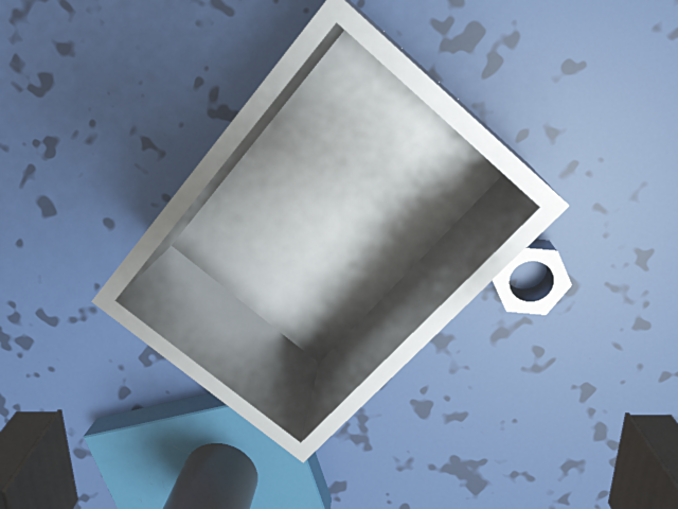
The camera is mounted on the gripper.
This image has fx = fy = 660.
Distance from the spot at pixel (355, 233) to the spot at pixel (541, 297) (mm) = 56
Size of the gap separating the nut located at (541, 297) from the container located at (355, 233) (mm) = 12
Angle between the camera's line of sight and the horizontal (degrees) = 70
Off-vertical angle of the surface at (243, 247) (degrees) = 90
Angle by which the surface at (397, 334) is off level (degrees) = 90
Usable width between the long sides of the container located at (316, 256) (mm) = 58
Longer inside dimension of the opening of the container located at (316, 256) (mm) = 83
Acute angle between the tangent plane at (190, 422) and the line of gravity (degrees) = 90
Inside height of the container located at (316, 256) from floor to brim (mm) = 42
